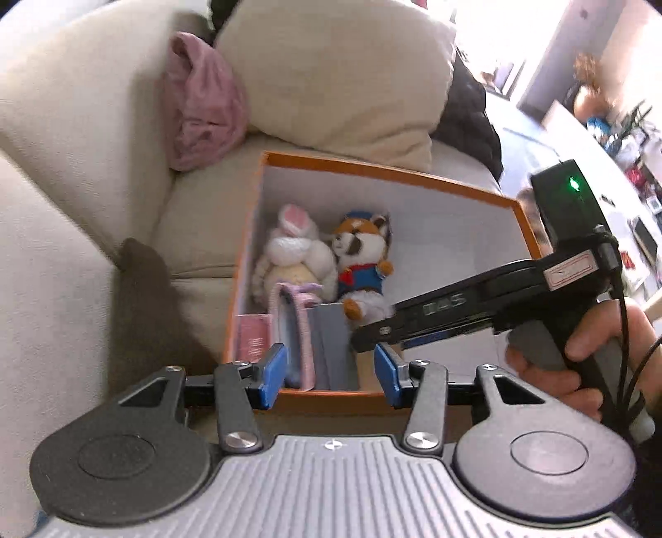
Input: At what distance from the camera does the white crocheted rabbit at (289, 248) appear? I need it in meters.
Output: 0.243
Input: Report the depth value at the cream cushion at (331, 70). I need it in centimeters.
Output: 38.0
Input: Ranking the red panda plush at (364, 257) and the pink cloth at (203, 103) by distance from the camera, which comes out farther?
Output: pink cloth
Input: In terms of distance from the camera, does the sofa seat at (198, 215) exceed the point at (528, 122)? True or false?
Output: false
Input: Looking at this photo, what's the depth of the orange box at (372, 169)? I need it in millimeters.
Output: 267
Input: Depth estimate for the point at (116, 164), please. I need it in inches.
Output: 11.2
